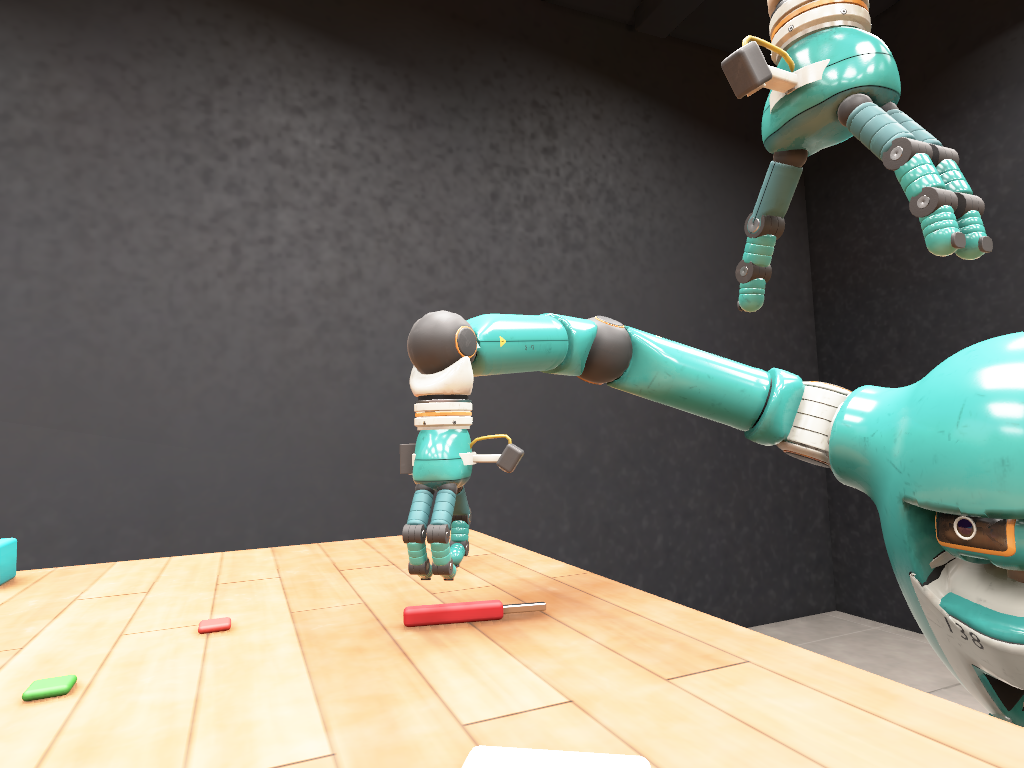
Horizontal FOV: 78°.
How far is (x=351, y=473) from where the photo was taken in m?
2.43

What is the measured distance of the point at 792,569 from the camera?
3276mm

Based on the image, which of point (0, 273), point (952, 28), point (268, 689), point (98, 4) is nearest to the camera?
point (268, 689)

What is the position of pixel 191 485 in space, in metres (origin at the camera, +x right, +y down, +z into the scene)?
(-1.131, 0.358, 2.210)

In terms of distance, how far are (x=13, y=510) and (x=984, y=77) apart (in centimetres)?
409.1

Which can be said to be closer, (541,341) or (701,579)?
(541,341)

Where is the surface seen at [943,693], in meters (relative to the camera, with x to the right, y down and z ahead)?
(1.579, 1.133, 2.292)

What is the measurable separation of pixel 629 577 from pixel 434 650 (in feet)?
8.20

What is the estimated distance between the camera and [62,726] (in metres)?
0.42

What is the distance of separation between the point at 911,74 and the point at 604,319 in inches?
123.04

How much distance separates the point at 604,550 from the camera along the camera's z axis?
2.84 metres

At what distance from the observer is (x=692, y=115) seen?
328.9cm

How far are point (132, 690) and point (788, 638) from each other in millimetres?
3092

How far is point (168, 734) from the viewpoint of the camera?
1.324 feet

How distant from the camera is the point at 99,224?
7.125ft

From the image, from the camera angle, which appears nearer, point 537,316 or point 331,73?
point 537,316

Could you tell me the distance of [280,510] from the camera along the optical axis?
2.32 m

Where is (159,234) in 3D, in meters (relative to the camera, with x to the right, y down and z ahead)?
(-1.262, -0.535, 2.243)

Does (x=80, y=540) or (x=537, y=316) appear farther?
(x=80, y=540)

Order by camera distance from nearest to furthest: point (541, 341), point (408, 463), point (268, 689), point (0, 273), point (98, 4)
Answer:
point (268, 689)
point (408, 463)
point (541, 341)
point (0, 273)
point (98, 4)

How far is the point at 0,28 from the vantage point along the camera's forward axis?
210.9cm

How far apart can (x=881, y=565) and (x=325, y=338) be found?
2.88m

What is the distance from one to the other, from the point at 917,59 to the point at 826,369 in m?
1.55
